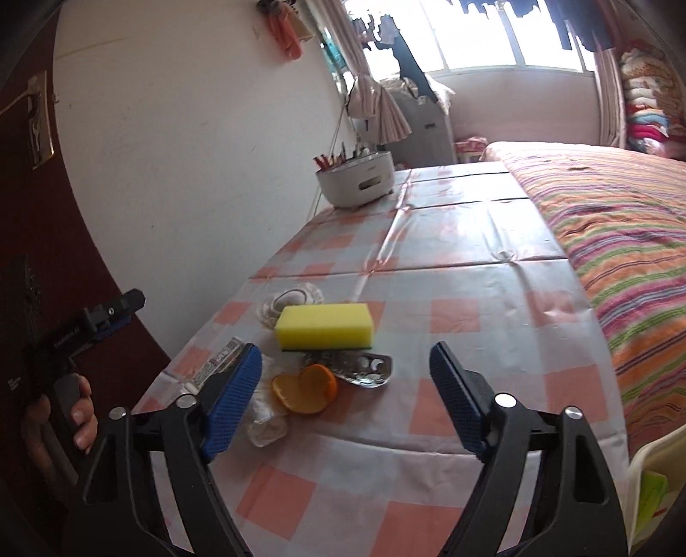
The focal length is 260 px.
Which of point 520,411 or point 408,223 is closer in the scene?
point 520,411

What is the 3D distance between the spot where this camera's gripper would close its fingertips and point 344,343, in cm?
11.0

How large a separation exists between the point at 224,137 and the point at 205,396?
0.821 metres

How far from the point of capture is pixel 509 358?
19.4 centimetres

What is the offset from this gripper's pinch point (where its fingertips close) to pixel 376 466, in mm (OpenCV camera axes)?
(22, 99, 28)

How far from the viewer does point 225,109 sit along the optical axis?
0.648 meters

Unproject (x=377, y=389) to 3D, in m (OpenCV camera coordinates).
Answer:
(0.029, 0.096, 0.218)

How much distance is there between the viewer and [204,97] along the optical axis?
567 mm

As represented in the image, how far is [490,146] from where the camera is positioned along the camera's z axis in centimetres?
110.4

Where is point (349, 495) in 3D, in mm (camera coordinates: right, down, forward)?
(3, 152, 142)

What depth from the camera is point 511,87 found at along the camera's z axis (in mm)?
1540

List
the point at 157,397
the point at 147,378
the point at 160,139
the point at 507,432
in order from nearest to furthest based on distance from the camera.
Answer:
1. the point at 507,432
2. the point at 157,397
3. the point at 147,378
4. the point at 160,139

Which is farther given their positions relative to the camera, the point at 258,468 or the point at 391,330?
the point at 391,330

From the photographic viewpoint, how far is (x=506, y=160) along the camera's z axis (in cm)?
80.0

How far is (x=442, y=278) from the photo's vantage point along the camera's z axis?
1.061 feet

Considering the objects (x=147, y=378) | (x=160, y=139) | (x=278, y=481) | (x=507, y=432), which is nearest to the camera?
(x=507, y=432)

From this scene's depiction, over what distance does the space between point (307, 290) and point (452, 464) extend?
0.251 meters

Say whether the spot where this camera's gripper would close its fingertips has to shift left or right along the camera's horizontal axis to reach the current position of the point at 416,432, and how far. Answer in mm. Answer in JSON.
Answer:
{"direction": "right", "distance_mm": 53}

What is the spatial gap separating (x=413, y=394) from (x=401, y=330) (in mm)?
82

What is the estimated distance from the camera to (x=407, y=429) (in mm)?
177

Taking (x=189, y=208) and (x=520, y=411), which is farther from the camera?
(x=189, y=208)

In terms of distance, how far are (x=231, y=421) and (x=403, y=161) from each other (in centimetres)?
217.8

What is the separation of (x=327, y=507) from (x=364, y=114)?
174.8cm

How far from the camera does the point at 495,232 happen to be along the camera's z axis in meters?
0.377

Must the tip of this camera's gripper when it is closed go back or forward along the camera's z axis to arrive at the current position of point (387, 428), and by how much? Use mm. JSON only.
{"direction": "forward", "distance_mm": 53}

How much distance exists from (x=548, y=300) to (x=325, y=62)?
1662mm

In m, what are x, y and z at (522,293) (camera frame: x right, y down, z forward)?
(0.202, 0.015, 0.251)
